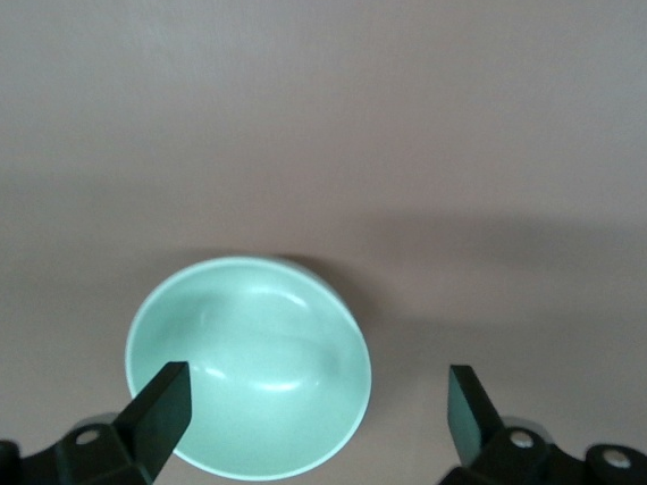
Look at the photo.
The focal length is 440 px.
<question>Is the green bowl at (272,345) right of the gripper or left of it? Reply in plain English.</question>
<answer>To bring the tool in line with the green bowl, nudge it left.</answer>
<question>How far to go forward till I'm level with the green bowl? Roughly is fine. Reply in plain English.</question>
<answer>The approach depth from the fingertips to the green bowl is about 121 millimeters.</answer>
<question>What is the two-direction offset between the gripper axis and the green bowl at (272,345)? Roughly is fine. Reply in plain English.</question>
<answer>The alignment correction needed for the green bowl at (272,345) in the gripper's own frame is 40 millimeters to the left and 41 millimeters down.</answer>
